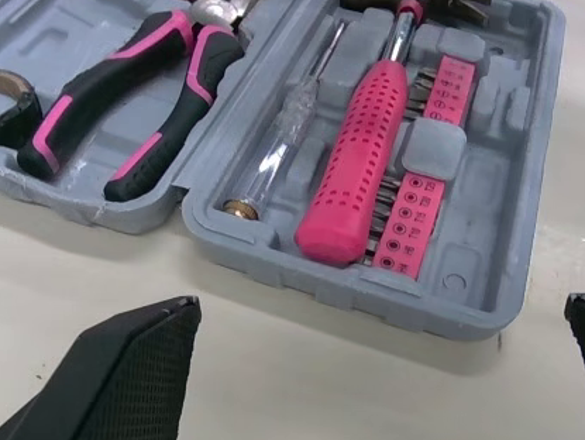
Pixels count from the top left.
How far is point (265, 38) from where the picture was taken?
Roughly 262 mm.
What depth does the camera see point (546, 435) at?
Roughly 163 mm.
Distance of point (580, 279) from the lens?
Roughly 199 mm.
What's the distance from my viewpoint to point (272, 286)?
Roughly 199 mm.
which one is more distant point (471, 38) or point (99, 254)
Point (471, 38).
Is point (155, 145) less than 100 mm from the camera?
Nope.
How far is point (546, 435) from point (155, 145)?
Roughly 170 mm.
